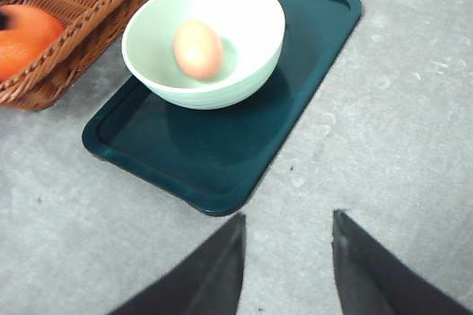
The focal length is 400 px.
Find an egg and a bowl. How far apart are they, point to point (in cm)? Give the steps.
Egg: pixel (197, 47), depth ~ 35.5 cm
Bowl: pixel (237, 7), depth ~ 38.0 cm
Difference in the image plane ~ 5.3 cm
Depth difference = 38.0 - 35.5 = 2.5 cm
Total distance = sqrt(difference in the image plane**2 + depth difference**2) = sqrt(5.3**2 + 2.5**2) = 5.9 cm
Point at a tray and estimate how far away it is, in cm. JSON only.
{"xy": [209, 157], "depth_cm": 33.5}
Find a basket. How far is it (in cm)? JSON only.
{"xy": [75, 49], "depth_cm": 36.8}
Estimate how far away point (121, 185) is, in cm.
33.2
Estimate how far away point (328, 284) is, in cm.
27.8
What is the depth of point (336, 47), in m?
0.387
